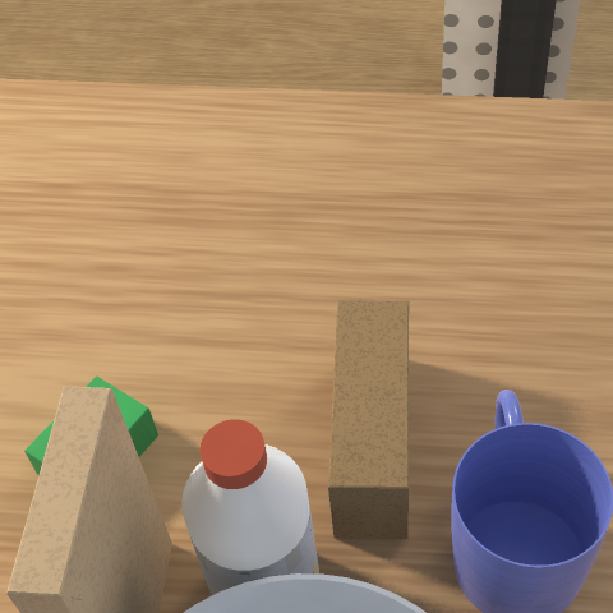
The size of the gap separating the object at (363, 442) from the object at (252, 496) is 1.8 centimeters.
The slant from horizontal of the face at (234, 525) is 61°.
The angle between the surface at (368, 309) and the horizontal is 0°.
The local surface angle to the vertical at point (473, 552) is 1°.
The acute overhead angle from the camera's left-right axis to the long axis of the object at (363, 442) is 87°.
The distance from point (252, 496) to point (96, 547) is 7.5 centimeters.
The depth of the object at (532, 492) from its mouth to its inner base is 8.5 centimeters.
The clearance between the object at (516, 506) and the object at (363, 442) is 2.5 centimeters.
